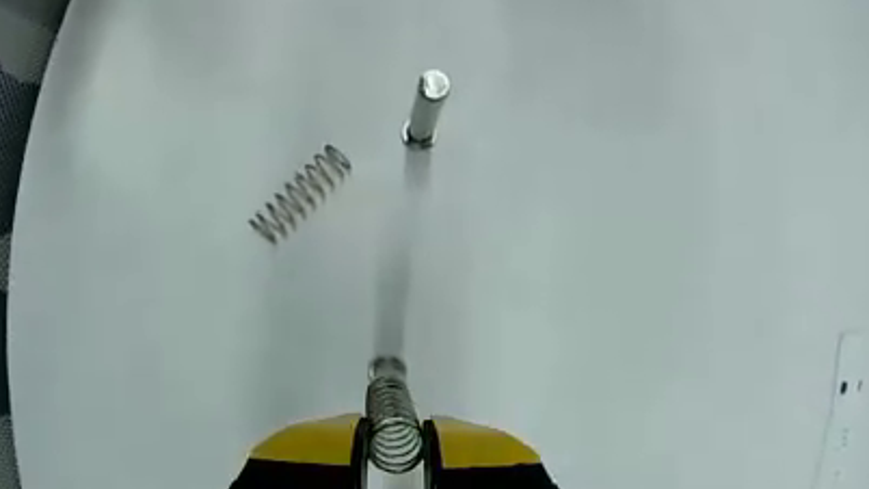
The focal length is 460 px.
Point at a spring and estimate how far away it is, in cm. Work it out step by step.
Position in the image: (327, 169)
Edges: (262, 236), (341, 153)
Span in pixels = sqrt((341 - 262)^2 + (236 - 153)^2) = 115 px
Real span: about 5.4 cm
Distance from the camera = focal length * real span / span in pixels = 460 * 5.4 / 115 = 21.6 cm
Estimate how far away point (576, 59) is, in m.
0.226
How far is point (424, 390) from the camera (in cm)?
19.9
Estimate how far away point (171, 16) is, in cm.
22.5
